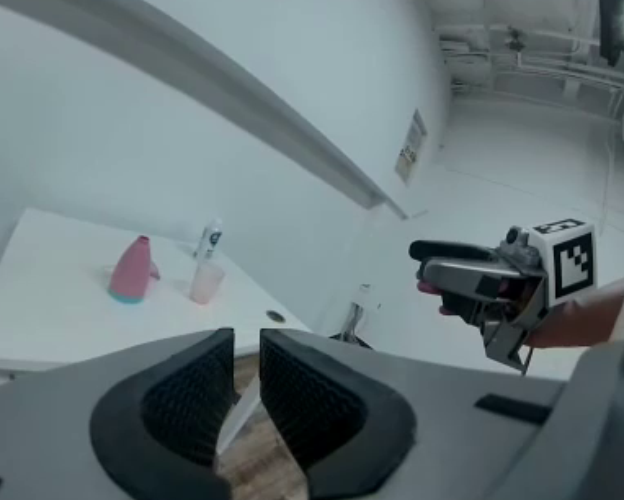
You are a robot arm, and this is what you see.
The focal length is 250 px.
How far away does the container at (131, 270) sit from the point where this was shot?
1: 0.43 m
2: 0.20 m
1
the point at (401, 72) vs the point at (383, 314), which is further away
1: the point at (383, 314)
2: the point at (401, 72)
1
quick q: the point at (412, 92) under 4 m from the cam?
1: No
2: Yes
2
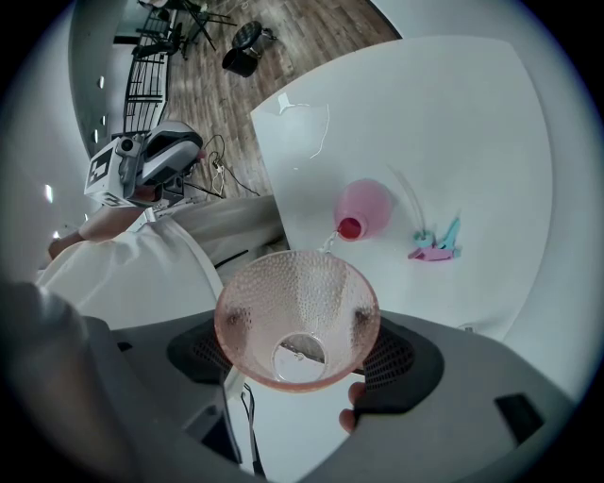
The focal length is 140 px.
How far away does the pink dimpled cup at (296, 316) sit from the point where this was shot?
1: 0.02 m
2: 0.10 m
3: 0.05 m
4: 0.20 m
2
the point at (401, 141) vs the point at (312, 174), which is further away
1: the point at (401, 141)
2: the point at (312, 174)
2
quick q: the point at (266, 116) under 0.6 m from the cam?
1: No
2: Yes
2
